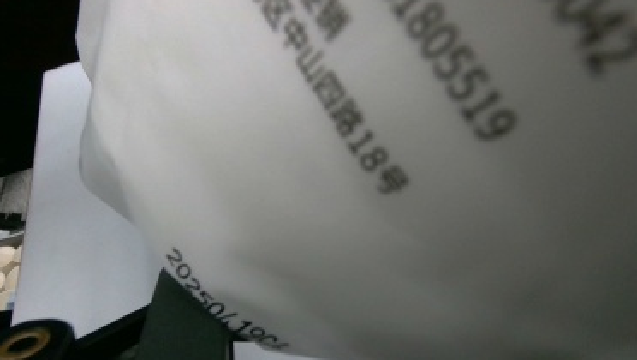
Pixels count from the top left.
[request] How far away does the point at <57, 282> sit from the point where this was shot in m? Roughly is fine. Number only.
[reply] 0.17
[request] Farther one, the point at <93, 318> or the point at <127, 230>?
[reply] point at <127, 230>
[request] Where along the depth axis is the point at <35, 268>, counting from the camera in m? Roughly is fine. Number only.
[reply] 0.18
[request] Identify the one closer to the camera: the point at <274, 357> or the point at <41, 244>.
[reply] point at <274, 357>
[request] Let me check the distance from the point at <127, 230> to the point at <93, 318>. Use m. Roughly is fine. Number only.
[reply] 0.04
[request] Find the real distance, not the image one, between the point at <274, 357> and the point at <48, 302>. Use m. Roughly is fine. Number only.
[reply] 0.11
